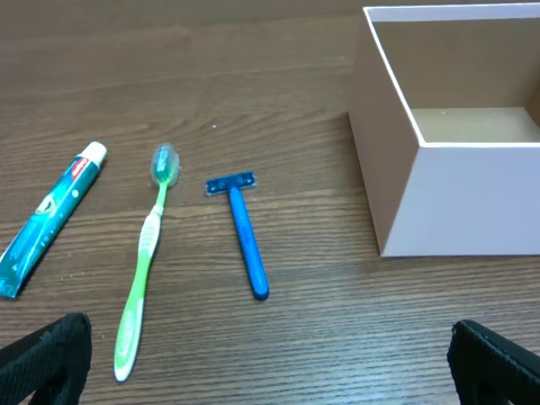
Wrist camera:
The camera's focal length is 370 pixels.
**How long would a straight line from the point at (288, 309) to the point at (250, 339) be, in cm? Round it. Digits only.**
3

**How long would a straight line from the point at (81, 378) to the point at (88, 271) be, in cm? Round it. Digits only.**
19

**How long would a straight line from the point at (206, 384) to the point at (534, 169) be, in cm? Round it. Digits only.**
22

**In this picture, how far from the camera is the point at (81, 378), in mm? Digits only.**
91

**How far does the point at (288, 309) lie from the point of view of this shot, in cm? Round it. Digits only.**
23

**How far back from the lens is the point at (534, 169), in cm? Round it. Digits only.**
20

